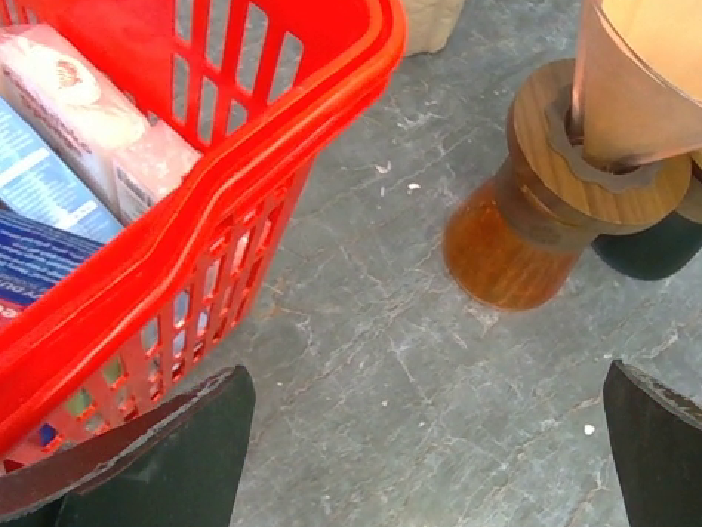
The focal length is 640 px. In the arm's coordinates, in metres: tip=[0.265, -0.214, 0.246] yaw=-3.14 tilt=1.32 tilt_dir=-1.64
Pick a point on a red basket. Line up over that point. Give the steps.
Red basket: at (83, 363)
Going straight down, the gripper lands at: (324, 505)
Error right in the picture: about -0.074 m
Error up in the picture: about 0.000 m
Picture right, in the arm's axes = (cos(yaw), sin(yaw)) = (cos(-3.14), sin(-3.14)) = (-1.000, -0.002)
Picture up, in the arm's axes = (-sin(yaw), cos(yaw)) = (0.002, -1.000)
Move = error right * picture right + error up * picture up = -0.074 * (-1.000, -0.002) + 0.000 * (0.002, -1.000) = (0.074, 0.000) m
Target = tip + move = (0.265, -0.214) + (0.074, 0.000) = (0.339, -0.214) m
Distance to move = sqrt(0.074^2 + 0.000^2) = 0.074 m
Lined up to begin with (within 0.02 m)? 0.074 >= 0.02, so no
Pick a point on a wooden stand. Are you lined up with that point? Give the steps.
Wooden stand: at (520, 233)
Going straight down, the gripper lands at: (324, 505)
Error right in the picture: about 0.091 m
Error up in the picture: about 0.139 m
Picture right, in the arm's axes = (cos(yaw), sin(yaw)) = (cos(-3.14), sin(-3.14)) = (-1.000, -0.002)
Picture up, in the arm's axes = (-sin(yaw), cos(yaw)) = (0.002, -1.000)
Move = error right * picture right + error up * picture up = 0.091 * (-1.000, -0.002) + 0.139 * (0.002, -1.000) = (-0.091, -0.139) m
Target = tip + move = (0.265, -0.214) + (-0.091, -0.139) = (0.174, -0.353) m
Distance to move = sqrt((-0.091)^2 + (-0.139)^2) = 0.166 m
Lined up (within 0.02 m)? 0.166 >= 0.02, so no
